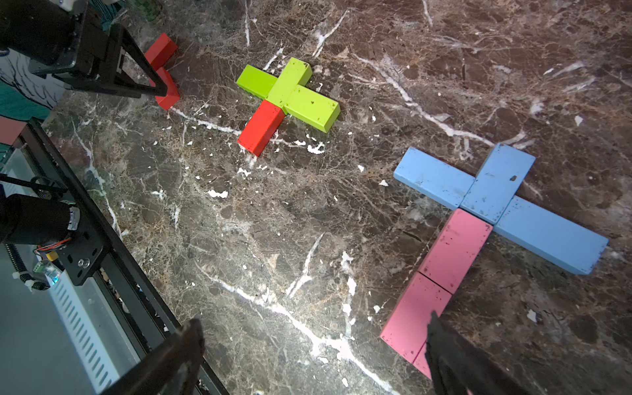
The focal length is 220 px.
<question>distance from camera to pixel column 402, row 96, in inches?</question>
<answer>9.4 inches</answer>
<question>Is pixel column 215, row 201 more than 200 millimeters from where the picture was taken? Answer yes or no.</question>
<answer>yes</answer>
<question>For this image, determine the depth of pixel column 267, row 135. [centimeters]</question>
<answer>27.1 centimeters</answer>
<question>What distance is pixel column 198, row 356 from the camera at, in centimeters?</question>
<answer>9.1 centimeters</answer>
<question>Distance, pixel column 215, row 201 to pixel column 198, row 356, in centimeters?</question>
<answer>21.5 centimeters</answer>
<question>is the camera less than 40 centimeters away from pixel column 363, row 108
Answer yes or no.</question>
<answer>yes</answer>
